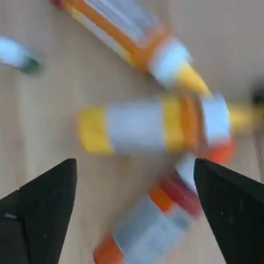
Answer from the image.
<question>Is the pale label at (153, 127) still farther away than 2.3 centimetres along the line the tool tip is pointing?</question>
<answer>yes</answer>
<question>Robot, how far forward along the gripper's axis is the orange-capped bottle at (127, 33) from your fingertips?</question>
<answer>The orange-capped bottle at (127, 33): 6.4 centimetres.</answer>
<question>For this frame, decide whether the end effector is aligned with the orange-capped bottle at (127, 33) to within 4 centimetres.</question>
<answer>no</answer>
